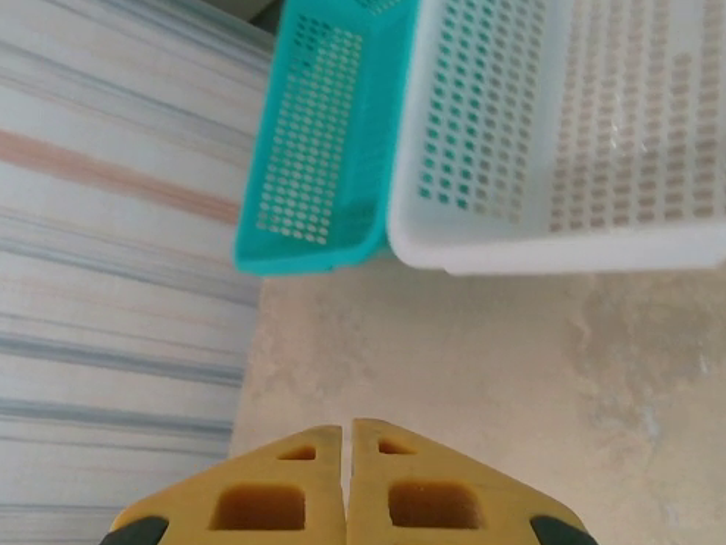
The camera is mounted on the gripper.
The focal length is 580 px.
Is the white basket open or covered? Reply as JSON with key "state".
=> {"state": "open"}
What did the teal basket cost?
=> Can't tell from the photo.
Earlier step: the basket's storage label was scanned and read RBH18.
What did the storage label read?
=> The storage label read RBH18.
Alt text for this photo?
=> A yellow gripper points toward a teal basket and a white basket side by side on a beige surface.
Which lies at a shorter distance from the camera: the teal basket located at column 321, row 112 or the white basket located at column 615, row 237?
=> the white basket
